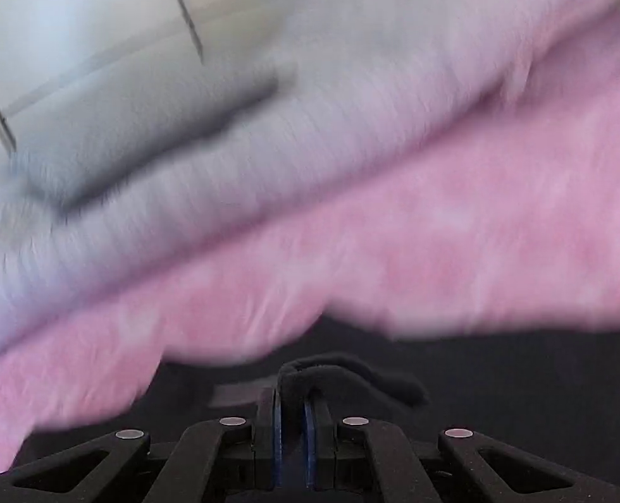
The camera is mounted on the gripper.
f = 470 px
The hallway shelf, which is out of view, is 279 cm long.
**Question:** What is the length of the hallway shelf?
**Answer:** The hallway shelf is 279 cm long.

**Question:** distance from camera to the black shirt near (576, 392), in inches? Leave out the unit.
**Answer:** 10.1

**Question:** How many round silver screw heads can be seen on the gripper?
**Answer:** There are four round silver screw heads on the gripper.

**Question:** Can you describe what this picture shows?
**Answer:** A black robot gripper is holding a fold of black fabric, with pink fabric and a blurry pale, ridged piece of cloth beyond it.

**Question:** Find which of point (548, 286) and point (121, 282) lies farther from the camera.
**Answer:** point (121, 282)

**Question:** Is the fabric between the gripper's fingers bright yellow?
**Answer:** No, the fabric between the gripper's fingers is black.

